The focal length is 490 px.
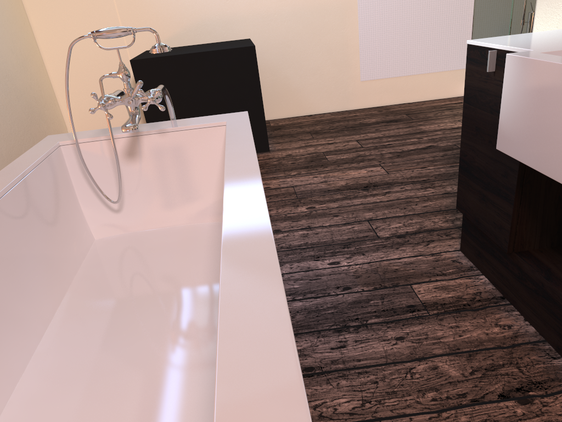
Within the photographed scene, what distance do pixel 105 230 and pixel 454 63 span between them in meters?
4.01

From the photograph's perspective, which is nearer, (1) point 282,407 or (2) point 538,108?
(1) point 282,407

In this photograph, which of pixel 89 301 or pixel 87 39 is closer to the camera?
pixel 89 301

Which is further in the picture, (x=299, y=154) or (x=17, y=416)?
(x=299, y=154)

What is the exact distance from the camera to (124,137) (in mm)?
1833

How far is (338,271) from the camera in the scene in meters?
2.05

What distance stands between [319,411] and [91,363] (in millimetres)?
637

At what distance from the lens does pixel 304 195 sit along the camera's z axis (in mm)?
2856

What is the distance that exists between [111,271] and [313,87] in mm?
3512

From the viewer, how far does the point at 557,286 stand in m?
1.44

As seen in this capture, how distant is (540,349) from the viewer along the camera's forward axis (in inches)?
59.5

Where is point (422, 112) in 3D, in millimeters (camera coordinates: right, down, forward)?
(1288, -1071, 4416)

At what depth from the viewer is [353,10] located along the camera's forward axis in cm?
441

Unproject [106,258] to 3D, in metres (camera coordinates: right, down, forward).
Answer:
(-0.62, 0.10, 1.72)

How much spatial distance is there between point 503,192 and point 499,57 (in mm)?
426

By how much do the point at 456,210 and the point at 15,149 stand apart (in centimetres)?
304

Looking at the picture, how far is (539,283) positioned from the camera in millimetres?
1523

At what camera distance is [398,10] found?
14.6ft

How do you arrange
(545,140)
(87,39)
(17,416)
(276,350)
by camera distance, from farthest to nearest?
(87,39) > (545,140) > (17,416) > (276,350)

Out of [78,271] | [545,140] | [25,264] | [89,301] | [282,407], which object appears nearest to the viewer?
[282,407]

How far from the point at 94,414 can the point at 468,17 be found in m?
4.72

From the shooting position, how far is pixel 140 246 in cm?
177

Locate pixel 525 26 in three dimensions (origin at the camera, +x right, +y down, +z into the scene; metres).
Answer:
(1.88, -1.57, 3.74)
